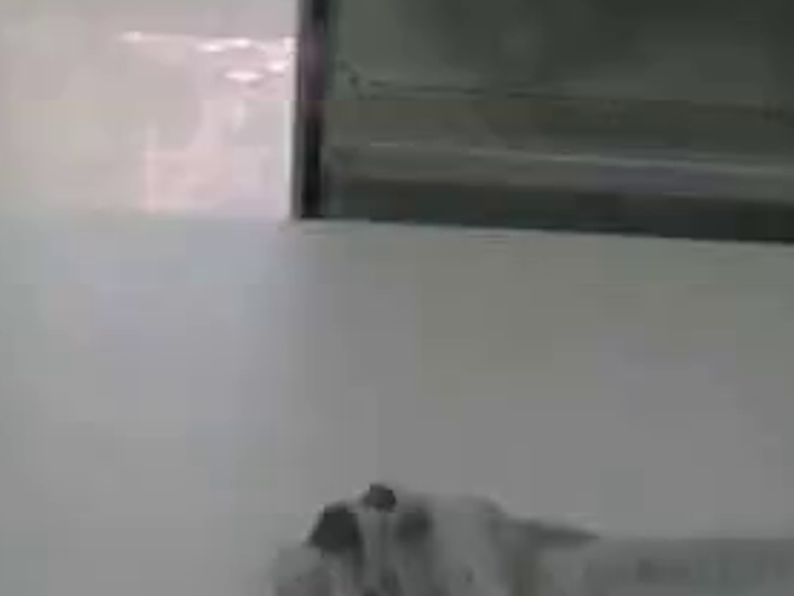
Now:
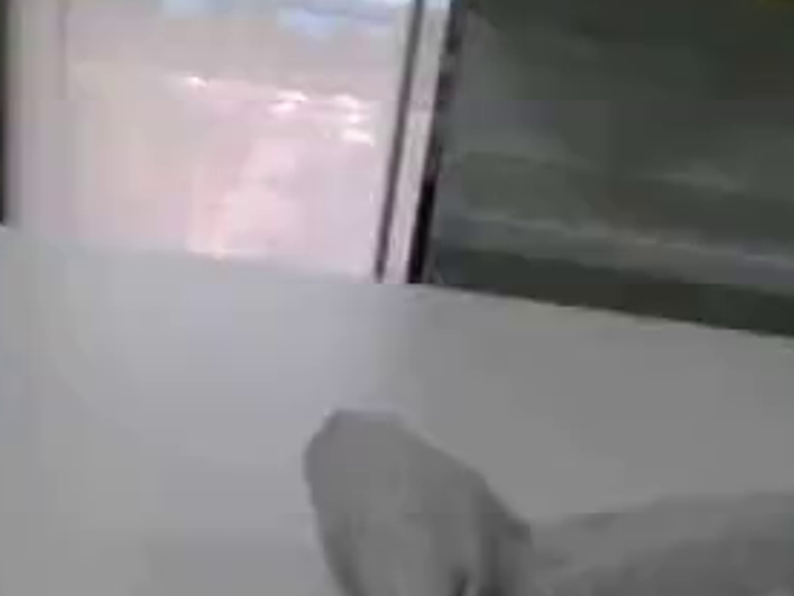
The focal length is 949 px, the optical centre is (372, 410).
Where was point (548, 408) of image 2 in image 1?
[361, 324]
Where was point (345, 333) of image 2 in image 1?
[174, 271]
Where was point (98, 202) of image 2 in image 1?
[13, 168]
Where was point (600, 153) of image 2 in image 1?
[505, 72]
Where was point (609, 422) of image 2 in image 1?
[419, 332]
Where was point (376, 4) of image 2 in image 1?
out of view
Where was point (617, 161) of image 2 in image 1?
[524, 80]
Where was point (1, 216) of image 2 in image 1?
out of view
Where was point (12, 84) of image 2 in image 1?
out of view
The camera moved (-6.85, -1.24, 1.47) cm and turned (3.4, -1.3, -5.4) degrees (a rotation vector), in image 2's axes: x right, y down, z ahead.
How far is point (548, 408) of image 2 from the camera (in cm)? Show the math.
Match in image 1: (361, 324)
Lens distortion: small
Corrected for the turn = (361, 324) rotated by (-3.4, 1.3, 5.4) degrees = (388, 381)
Parallax in x = 388 - 548 = -160 px
Pixels from centre = 388 - 372 = 16 px
Depth = (focal length * move right - pixels from centre * move ahead) / parallax = (949 * (-6.85) - 16 * 1.47) / (-160) = (-6500.65 - 23.52) / (-160) = -6524.17 / (-160) = 40.8 cm
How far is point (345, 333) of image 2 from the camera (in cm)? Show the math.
Match in image 1: (174, 271)
Lens distortion: small
Corrected for the turn = (174, 271) rotated by (-3.4, 1.3, 5.4) degrees = (209, 312)
Parallax in x = 209 - 345 = -136 px
Pixels from centre = 209 - 372 = -163 px
Depth = (focal length * move right - pixels from centre * move ahead) / parallax = (949 * (-6.85) - (-163) * 1.47) / (-136) = (-6500.65 - (-239.61)) / (-136) = -6261.04 / (-136) = 46.0 cm
